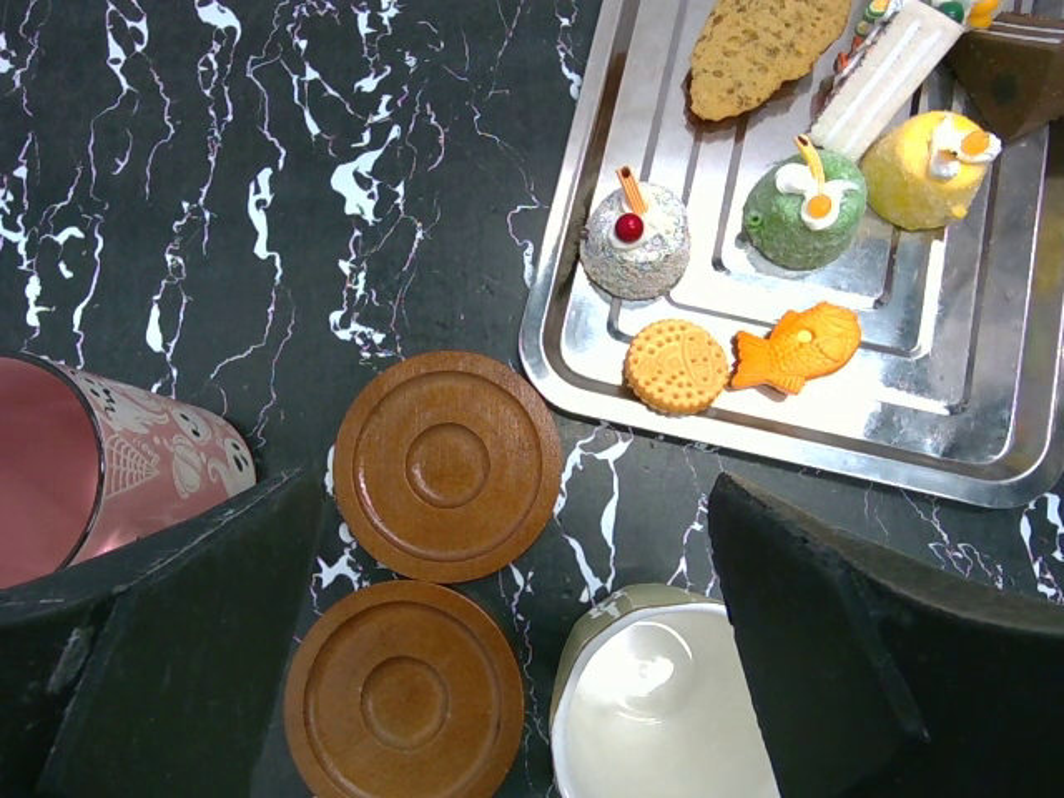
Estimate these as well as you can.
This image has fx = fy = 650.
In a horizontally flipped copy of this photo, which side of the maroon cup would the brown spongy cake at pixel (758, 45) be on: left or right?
Left
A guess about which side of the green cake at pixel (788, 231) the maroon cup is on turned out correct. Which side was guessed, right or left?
Left
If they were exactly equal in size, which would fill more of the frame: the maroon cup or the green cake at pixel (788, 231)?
The maroon cup
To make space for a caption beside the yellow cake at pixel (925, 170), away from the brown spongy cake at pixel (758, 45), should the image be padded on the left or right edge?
Right
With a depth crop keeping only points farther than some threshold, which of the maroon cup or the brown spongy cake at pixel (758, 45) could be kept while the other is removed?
The brown spongy cake
